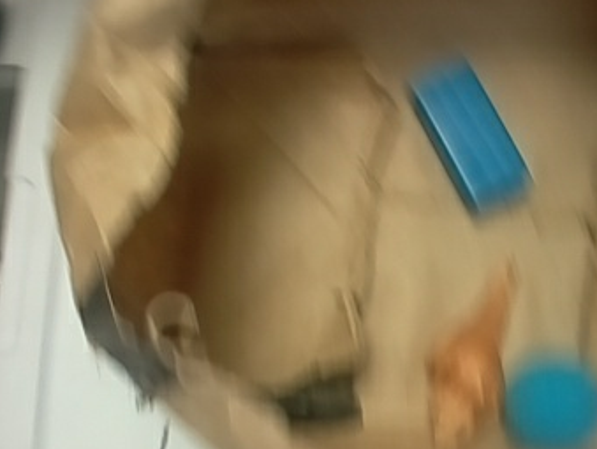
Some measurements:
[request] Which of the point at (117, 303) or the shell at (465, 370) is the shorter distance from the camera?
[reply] The point at (117, 303)
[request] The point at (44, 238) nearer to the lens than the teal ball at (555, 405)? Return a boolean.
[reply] False
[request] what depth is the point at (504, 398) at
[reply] About 22.3 cm
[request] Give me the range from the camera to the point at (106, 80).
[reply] About 17.6 cm
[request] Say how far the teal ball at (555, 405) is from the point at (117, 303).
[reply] About 16.7 cm
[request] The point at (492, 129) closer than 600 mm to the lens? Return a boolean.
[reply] True
